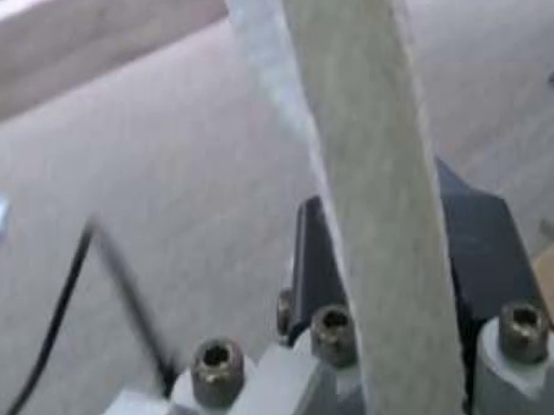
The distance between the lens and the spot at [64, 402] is 1138 mm.
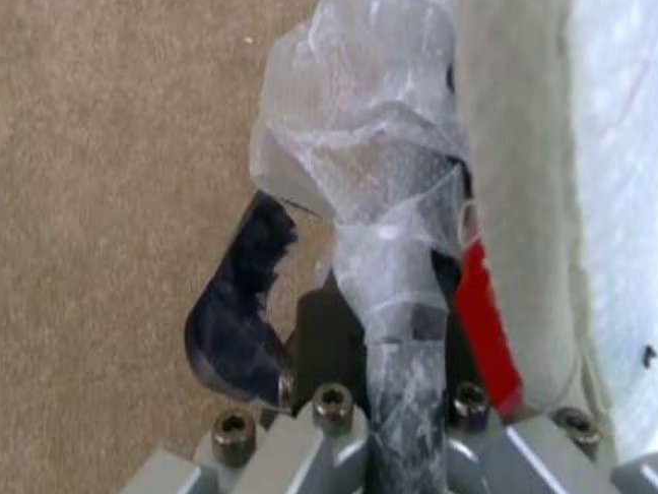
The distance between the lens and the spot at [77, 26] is 491 mm.
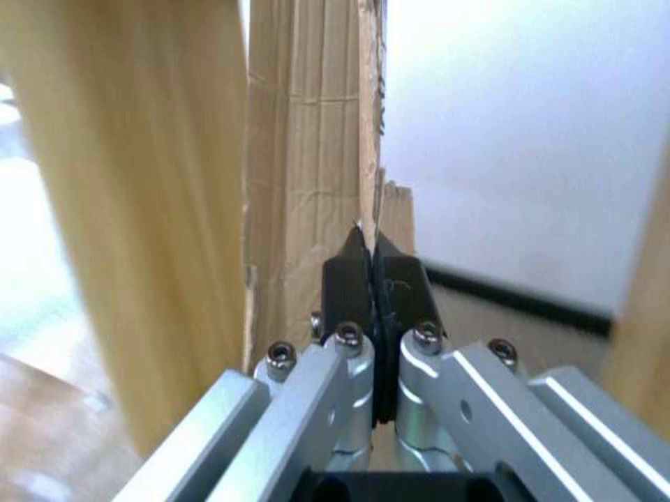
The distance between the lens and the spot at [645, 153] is 585 mm.
